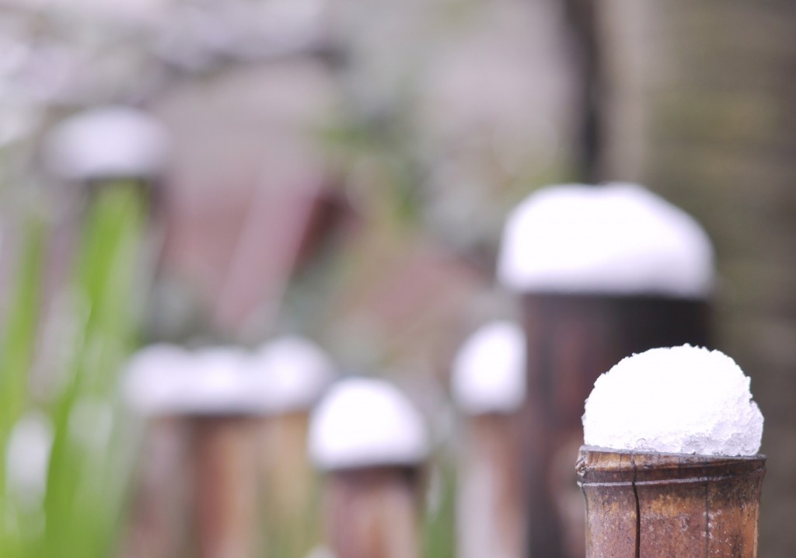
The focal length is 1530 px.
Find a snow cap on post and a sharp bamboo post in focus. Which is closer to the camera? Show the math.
Snow cap on post: at (604, 243), depth ≈ 68.4 cm
Sharp bamboo post in focus: at (672, 458), depth ≈ 42.9 cm
Compare the depths: 42.9 < 68.4
Answer: sharp bamboo post in focus
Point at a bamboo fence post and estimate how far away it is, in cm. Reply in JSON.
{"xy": [490, 442], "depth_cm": 90.9}
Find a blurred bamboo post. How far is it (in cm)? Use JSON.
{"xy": [290, 437], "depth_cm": 112.5}
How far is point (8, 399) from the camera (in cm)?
97.3
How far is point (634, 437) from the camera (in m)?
0.433
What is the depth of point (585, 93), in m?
1.297
